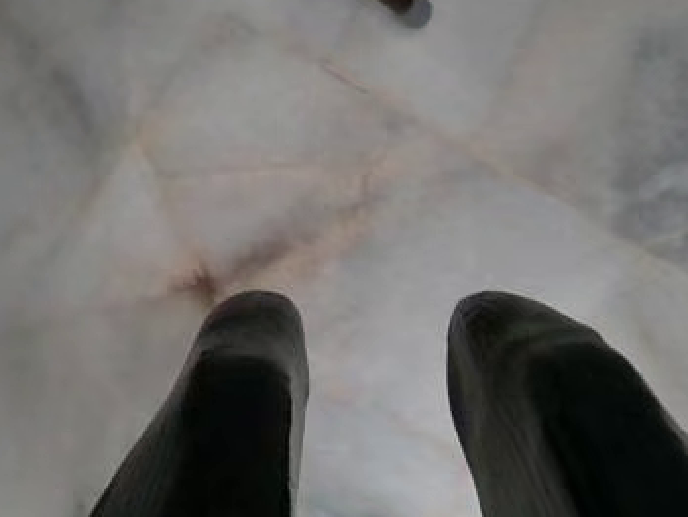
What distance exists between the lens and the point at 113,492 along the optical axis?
0.065 m

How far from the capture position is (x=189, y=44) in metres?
0.702

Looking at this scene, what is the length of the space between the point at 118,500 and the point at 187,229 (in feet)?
2.045

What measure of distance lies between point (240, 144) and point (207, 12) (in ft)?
0.418

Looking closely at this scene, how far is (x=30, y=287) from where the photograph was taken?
2.134 ft

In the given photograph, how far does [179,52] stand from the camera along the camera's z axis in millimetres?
699

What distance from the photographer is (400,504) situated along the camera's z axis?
65.2 centimetres

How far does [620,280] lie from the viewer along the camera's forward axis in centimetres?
70.4

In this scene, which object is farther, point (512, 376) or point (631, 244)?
point (631, 244)

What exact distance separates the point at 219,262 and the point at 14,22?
0.293 m

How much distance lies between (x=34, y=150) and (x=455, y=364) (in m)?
0.646

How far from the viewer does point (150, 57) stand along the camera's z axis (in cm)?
69.6

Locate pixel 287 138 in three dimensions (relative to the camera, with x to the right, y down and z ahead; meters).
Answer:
(-0.049, -0.105, 0.696)

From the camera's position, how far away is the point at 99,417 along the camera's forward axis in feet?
2.100

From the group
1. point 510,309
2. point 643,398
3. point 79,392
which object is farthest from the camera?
point 79,392

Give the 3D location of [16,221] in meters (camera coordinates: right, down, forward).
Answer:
(-0.281, -0.032, 0.659)

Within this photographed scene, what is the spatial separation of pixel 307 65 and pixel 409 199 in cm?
15.0

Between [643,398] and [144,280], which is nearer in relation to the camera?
[643,398]

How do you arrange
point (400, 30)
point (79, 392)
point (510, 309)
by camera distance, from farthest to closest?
point (400, 30)
point (79, 392)
point (510, 309)

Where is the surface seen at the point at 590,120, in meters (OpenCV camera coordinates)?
(0.218, -0.122, 0.730)

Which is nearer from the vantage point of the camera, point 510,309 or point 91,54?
point 510,309

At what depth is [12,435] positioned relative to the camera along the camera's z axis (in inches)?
24.80
